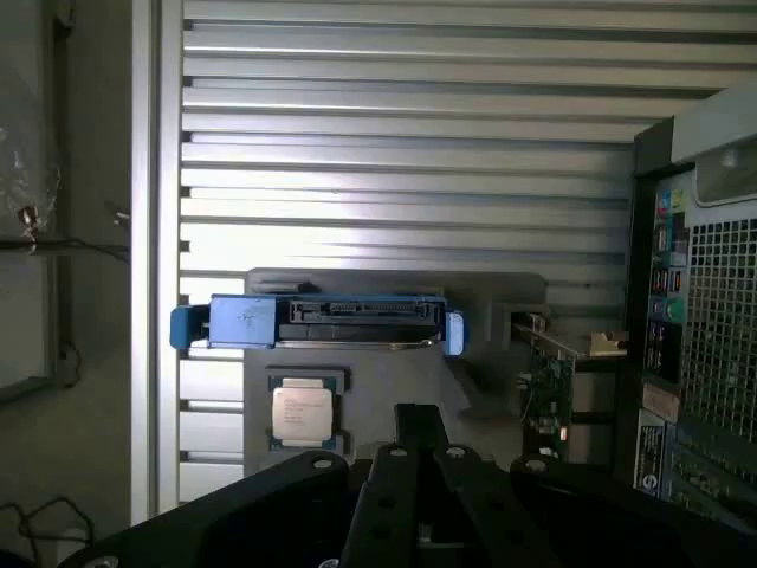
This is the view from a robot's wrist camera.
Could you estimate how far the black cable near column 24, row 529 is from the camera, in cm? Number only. 121.5
